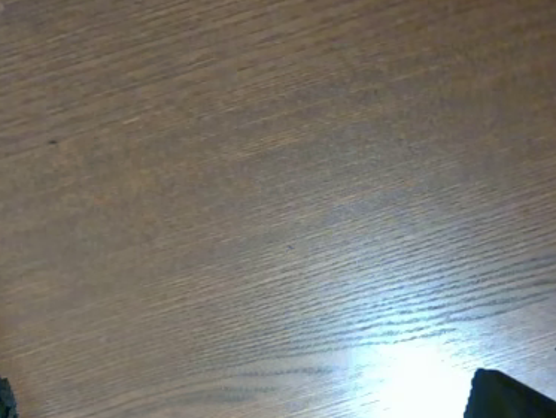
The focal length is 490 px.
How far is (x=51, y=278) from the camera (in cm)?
24.7

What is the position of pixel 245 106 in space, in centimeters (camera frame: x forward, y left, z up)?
(24.6, 1.7, 5.2)

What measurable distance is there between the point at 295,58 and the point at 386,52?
0.154ft

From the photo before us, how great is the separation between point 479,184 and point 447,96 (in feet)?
0.170

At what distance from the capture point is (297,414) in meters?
0.287

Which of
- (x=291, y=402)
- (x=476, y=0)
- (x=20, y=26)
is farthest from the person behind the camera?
(x=291, y=402)

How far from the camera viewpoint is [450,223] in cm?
27.8

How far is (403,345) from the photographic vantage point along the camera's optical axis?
28.9 centimetres

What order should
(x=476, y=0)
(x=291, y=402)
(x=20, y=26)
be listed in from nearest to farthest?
(x=20, y=26) < (x=476, y=0) < (x=291, y=402)

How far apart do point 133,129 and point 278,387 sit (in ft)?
0.548

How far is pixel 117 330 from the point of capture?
0.259 metres

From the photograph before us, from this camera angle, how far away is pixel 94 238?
0.810ft

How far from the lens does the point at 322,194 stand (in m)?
0.262

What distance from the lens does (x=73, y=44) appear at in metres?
0.226

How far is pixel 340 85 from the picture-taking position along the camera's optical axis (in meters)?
0.252

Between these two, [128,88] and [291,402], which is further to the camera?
[291,402]

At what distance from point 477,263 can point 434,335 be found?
0.159 ft

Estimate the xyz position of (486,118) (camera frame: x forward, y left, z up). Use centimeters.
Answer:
(26.9, -11.0, 4.8)

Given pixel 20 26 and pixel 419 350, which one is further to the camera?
pixel 419 350

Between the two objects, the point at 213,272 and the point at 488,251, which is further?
the point at 488,251

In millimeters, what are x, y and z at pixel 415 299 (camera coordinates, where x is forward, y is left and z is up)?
(284, -78, -52)

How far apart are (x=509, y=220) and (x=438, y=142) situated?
6.2 cm

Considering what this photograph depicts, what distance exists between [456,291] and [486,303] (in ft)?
0.068
